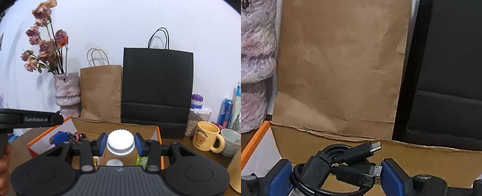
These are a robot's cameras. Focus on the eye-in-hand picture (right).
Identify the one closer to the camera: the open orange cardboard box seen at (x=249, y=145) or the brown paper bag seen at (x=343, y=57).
The open orange cardboard box

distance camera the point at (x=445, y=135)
41.7 cm

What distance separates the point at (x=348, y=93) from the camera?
43.7 cm

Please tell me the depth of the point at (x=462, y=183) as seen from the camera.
38.8 cm

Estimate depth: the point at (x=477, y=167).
37.7 cm

